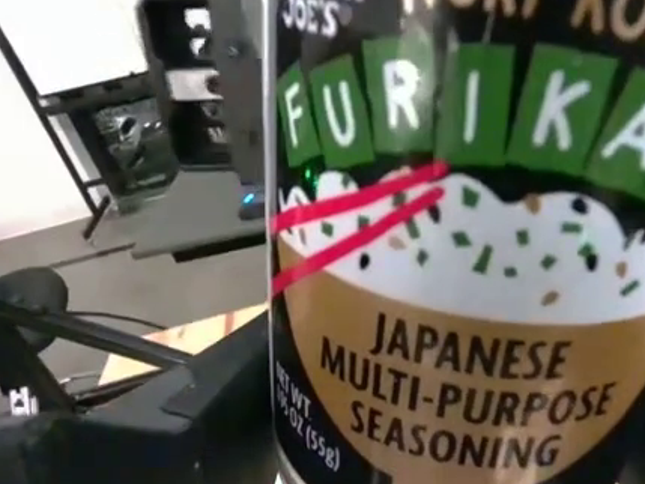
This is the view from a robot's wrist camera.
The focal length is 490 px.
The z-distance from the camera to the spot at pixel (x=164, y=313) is 250 cm.
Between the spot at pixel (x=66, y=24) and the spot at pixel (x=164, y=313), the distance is 196 cm.
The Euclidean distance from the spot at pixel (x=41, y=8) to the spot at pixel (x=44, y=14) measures 3 cm.
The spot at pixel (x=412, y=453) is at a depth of 6 cm.
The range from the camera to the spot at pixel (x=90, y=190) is 373 cm.
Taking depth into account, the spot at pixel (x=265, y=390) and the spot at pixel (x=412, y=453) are 3 cm apart.
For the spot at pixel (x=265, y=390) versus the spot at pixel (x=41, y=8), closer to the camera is the spot at pixel (x=265, y=390).
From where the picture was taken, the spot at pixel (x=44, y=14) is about 312 cm away.
